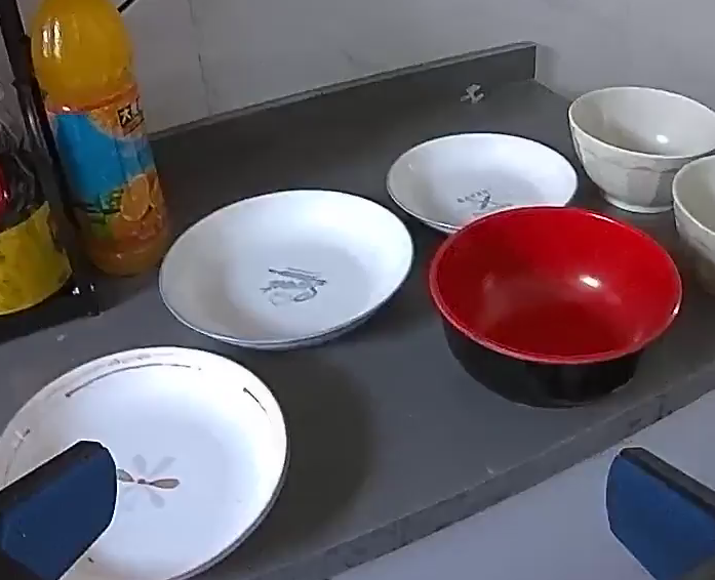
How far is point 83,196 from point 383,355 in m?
0.283

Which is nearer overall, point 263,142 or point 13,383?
point 13,383

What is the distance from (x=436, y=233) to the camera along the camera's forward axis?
0.662 metres

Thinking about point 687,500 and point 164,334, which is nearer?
point 687,500

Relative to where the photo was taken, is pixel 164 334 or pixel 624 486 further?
pixel 164 334

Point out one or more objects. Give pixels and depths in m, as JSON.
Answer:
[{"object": "red-and-black bowl", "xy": [557, 287], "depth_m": 0.549}, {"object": "small blue-marked plate", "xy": [481, 180], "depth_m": 0.712}, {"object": "grey counter", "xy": [400, 418], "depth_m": 0.504}, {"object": "flower-marked white plate", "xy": [172, 449], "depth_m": 0.494}, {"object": "orange juice bottle", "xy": [96, 115], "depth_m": 0.564}, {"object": "larger blue-marked plate", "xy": [284, 266], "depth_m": 0.634}]

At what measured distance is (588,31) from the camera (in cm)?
93.9

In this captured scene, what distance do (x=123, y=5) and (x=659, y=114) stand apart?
539mm

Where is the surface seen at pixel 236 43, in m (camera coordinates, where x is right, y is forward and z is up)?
(-0.128, 0.758, 0.259)

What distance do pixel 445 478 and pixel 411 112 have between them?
0.513 m

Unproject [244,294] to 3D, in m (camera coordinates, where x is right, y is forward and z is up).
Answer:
(-0.092, 0.614, -0.004)

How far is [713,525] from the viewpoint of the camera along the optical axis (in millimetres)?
89

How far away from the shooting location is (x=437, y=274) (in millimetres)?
498

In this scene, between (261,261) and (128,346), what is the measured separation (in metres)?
0.134

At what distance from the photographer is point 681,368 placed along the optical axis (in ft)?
1.667

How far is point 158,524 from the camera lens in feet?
1.470

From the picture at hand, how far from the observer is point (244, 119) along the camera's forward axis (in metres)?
0.792

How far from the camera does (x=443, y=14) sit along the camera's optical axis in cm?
84.1
